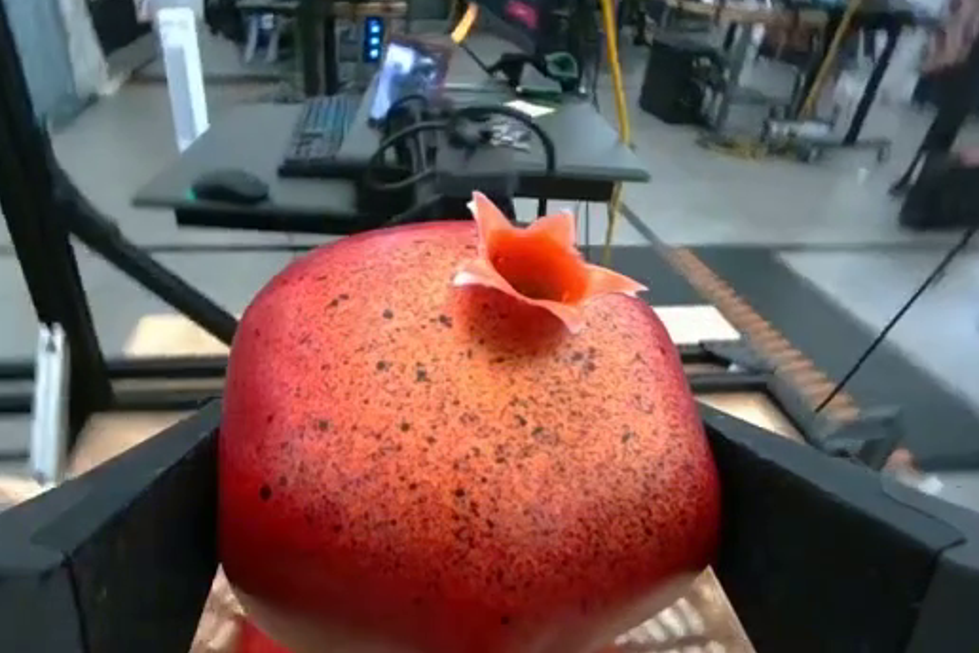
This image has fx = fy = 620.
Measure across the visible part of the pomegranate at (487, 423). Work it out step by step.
Actual size ≈ 6.8 cm
Opposite edges: (221, 423), (702, 423)
Apparent size = 702 - 221 = 481 px
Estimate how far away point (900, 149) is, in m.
3.82
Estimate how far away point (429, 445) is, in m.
0.07
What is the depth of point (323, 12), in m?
3.36
